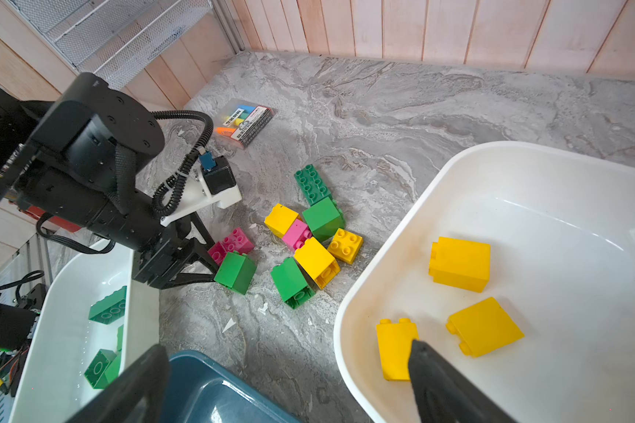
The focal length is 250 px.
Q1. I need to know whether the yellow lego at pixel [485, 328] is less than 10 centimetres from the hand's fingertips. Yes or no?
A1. No

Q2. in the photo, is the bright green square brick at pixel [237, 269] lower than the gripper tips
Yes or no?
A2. No.

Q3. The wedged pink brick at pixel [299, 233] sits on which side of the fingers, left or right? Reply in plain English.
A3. Measured against the claw, the wedged pink brick at pixel [299, 233] lies right.

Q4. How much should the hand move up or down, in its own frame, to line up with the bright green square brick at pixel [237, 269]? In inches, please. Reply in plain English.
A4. In the gripper's frame, the vertical correction needed to align with the bright green square brick at pixel [237, 269] is 4.1 inches down.

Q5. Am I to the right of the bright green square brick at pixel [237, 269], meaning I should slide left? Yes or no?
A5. Yes

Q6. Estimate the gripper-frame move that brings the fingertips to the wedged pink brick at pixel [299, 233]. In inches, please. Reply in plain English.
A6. In the end effector's own frame, reaching the wedged pink brick at pixel [299, 233] takes a move of 0.7 inches right, 2.5 inches down and 7.6 inches forward.

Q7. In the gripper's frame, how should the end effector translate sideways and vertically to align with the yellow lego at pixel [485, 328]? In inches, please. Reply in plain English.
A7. In the gripper frame, pointing the fingers straight at the yellow lego at pixel [485, 328] calls for a shift of 6.4 inches right and 3.1 inches down.

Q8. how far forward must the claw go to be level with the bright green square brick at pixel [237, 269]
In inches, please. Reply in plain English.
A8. Along the tool axis, the bright green square brick at pixel [237, 269] sits beyond the tool tip by 7.2 inches.

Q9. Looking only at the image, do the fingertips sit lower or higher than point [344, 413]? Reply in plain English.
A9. The fingertips are higher in the image.

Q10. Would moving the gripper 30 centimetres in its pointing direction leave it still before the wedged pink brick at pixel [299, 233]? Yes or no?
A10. No

